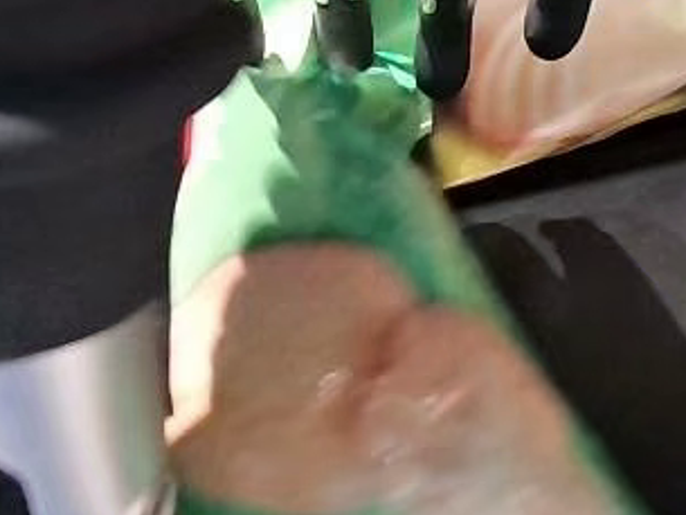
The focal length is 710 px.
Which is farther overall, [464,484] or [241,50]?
[464,484]

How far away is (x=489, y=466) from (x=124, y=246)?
0.062 m

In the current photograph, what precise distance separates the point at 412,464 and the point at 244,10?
2.60 inches

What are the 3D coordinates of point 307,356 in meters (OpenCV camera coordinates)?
(-0.006, 0.015, 0.111)

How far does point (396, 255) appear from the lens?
4.86 inches

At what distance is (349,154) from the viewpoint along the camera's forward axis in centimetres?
14.8

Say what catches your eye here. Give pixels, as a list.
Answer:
- green snack bag (372, 401)

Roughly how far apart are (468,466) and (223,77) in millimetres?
65

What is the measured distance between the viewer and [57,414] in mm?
67

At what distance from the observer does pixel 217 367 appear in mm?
111

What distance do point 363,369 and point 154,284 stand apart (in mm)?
49

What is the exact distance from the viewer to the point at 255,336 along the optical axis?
0.113m

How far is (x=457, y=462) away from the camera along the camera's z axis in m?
0.100

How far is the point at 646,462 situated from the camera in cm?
11.5

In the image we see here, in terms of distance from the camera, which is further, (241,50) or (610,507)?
(610,507)

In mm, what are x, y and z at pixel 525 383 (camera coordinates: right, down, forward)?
(28, 19, 110)

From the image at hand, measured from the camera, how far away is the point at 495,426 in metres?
0.103
